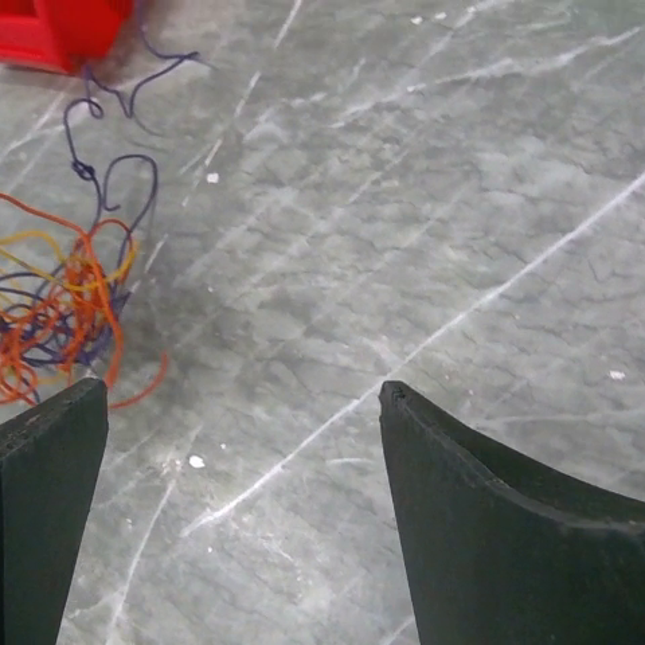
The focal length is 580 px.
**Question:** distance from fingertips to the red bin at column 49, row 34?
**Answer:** 27.6 cm

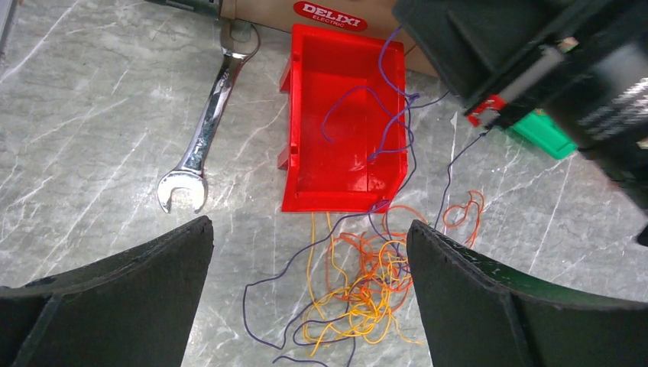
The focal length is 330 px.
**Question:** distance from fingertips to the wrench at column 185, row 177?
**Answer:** 23.8 cm

